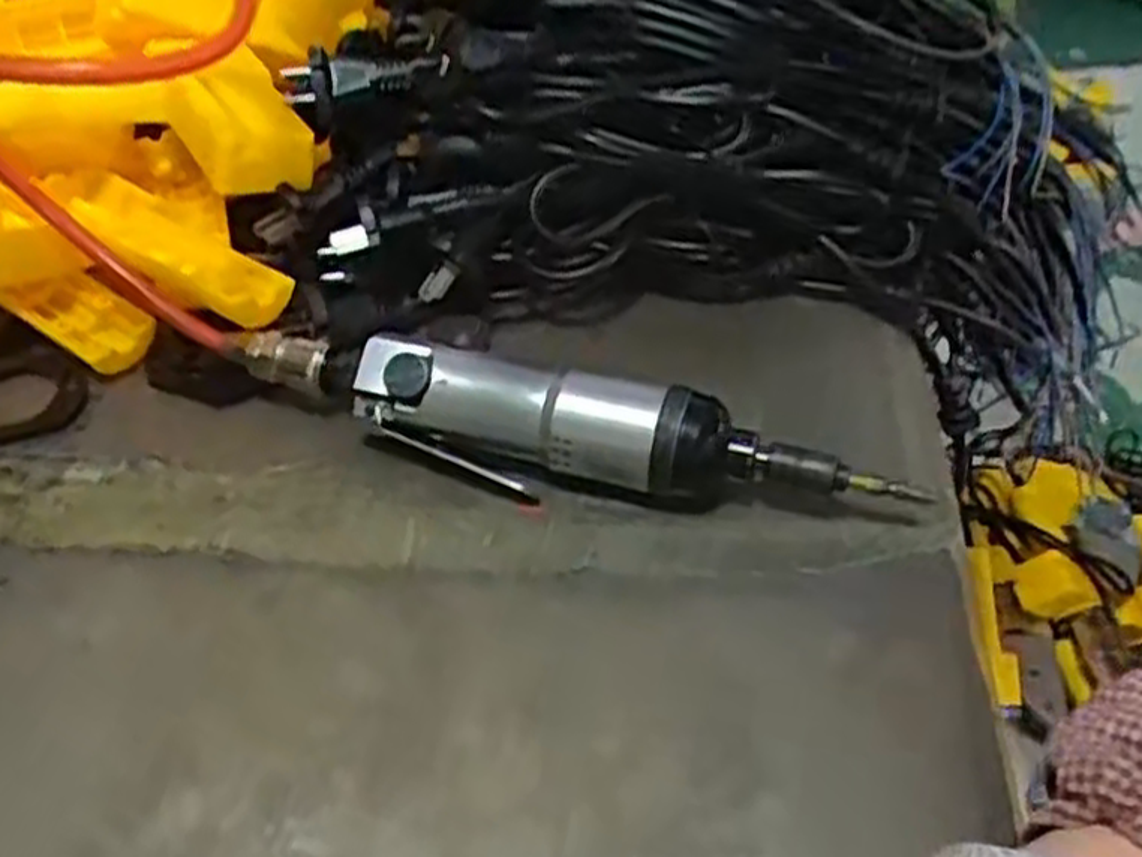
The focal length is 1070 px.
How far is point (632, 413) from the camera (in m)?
0.390
